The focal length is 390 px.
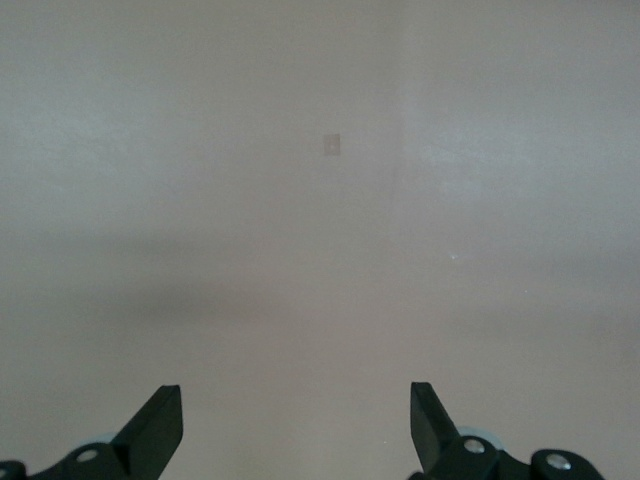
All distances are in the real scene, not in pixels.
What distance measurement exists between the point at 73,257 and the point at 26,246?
0.068 meters

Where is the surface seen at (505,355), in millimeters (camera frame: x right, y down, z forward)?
(288, 176, 609)

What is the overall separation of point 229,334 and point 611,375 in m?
0.613

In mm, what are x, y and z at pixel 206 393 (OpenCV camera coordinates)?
(-182, 233, 603)

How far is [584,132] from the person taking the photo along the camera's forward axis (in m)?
0.558

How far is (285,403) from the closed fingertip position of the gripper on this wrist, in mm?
487

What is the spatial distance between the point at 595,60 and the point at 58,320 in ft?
2.848

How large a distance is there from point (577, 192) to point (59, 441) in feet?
2.903

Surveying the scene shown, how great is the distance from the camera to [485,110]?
54.9 centimetres

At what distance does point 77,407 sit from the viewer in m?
0.599

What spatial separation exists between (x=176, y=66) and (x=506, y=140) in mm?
476

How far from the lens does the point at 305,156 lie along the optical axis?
0.552 metres

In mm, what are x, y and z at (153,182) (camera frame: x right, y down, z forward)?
(-242, -88, 551)

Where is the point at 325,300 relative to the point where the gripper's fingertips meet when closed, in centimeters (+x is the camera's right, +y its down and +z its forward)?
(1.4, 2.3, 42.2)

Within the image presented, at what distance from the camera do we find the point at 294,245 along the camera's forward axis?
571 millimetres

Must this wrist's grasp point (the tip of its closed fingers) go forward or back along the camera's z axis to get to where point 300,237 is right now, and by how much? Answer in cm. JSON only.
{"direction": "forward", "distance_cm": 40.6}

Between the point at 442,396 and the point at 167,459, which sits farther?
the point at 442,396

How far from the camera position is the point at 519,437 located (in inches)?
24.84

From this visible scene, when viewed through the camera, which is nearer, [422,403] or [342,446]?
[422,403]

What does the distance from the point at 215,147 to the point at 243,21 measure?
173 millimetres

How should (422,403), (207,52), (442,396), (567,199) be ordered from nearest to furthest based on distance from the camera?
(422,403) < (207,52) < (567,199) < (442,396)

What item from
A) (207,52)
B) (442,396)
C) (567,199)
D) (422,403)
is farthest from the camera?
(442,396)

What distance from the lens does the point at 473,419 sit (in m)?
0.624

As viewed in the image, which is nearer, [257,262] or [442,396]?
[257,262]

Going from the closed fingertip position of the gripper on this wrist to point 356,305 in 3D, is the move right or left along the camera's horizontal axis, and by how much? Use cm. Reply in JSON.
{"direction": "right", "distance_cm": 6.1}

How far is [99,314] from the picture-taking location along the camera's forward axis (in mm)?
578

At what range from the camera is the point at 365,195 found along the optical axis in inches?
22.17
